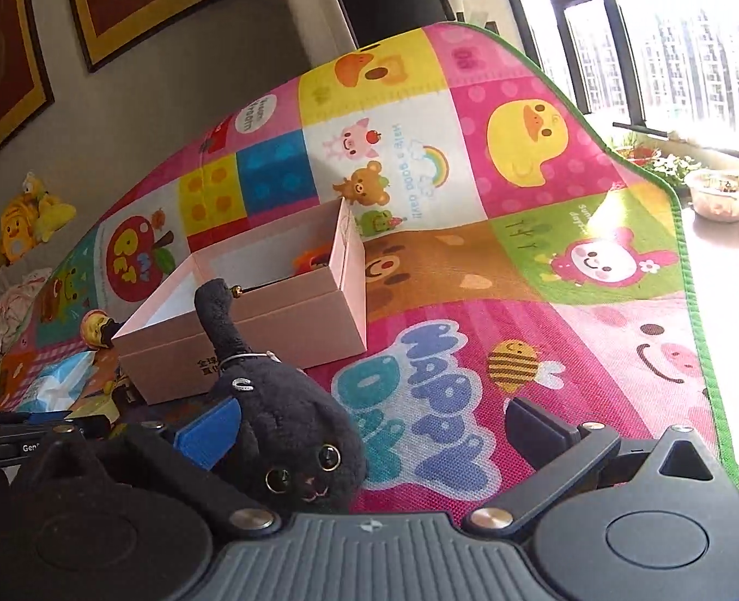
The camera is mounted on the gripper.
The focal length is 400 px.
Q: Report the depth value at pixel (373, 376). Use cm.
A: Its depth is about 25.3 cm.
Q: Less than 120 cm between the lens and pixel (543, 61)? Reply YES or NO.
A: NO
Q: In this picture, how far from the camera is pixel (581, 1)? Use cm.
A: Looks like 188.1 cm.
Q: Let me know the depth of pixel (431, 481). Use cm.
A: Close to 16.8 cm.
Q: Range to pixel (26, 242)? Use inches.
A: Estimated at 47.6 in.
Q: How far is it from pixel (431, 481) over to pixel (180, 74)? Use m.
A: Approximately 1.480 m.
